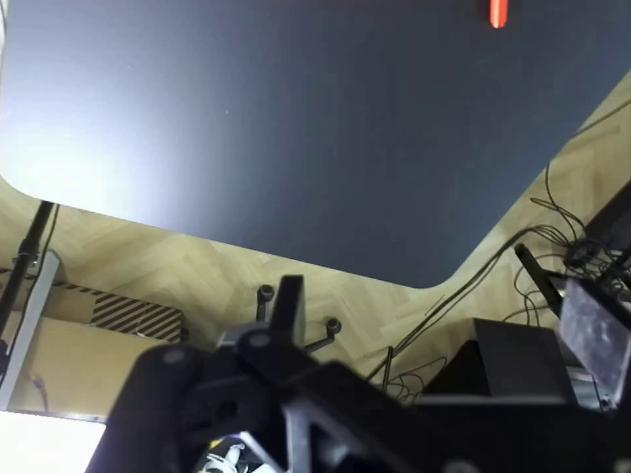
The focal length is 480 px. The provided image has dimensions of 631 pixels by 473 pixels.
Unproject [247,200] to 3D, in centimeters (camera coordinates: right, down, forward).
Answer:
(-9.4, -5.0, 68.1)

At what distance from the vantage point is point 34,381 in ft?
4.586

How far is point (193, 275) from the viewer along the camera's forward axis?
183.8 centimetres

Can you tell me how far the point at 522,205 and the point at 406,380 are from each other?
1.233 meters

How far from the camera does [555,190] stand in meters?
1.788

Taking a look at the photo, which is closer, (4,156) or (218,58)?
(218,58)

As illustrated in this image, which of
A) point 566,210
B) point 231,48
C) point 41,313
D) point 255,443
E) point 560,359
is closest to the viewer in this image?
point 255,443

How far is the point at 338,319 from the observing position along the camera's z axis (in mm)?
2154

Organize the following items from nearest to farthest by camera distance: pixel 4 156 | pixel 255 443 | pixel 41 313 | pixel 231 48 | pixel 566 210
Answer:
pixel 255 443
pixel 231 48
pixel 4 156
pixel 41 313
pixel 566 210

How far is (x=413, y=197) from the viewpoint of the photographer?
72.1 centimetres

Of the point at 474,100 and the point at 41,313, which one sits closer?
the point at 474,100

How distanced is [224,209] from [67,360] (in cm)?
106.3

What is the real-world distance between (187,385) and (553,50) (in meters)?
0.651

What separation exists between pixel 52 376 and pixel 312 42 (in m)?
1.301

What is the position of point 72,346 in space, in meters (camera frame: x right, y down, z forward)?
(-0.725, 0.331, 1.497)

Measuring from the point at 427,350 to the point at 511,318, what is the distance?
444mm

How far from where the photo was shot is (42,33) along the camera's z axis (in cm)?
50.9

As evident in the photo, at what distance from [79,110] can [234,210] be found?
0.224m

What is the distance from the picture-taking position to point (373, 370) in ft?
8.155

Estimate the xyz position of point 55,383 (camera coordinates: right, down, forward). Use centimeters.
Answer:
(-73.0, 41.6, 140.9)

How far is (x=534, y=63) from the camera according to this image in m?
0.603

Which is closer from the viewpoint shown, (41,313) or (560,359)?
(41,313)

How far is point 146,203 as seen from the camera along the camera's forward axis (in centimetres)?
66.1
